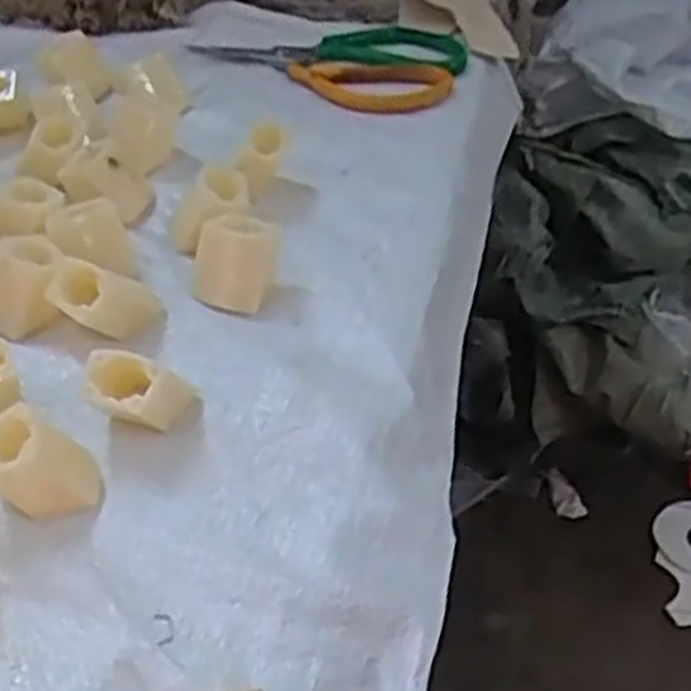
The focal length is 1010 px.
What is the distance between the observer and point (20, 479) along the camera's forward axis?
1.264 feet

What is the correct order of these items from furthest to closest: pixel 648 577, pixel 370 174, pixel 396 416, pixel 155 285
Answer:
1. pixel 648 577
2. pixel 370 174
3. pixel 155 285
4. pixel 396 416

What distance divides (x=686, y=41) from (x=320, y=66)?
72.6 centimetres

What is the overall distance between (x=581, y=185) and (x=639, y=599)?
0.51m

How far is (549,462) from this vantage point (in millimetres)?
1339

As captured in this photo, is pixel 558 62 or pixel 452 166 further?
pixel 558 62

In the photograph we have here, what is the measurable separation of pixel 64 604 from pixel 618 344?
92.6cm

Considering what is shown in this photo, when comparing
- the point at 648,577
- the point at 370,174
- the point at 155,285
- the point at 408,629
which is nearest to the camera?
the point at 408,629

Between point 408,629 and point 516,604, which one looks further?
point 516,604

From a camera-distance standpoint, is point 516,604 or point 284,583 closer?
point 284,583

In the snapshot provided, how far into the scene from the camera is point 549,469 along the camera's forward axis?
1337 millimetres

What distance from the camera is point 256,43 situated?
0.70 m

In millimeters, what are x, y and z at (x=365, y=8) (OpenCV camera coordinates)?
(15, -256, 774)

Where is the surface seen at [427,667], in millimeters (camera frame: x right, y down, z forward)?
(30, 116, 358)

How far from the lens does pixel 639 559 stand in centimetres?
126.2

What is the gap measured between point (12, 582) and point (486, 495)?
99.3 cm

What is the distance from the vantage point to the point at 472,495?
1.32 m

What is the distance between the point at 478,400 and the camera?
1.20 meters

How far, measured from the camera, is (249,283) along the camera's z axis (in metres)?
0.49

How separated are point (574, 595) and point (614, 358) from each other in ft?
0.95

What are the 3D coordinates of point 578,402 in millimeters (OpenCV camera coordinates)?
(277, 68, 1202)

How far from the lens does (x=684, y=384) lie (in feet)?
3.98

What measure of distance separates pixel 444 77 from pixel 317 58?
0.09 meters
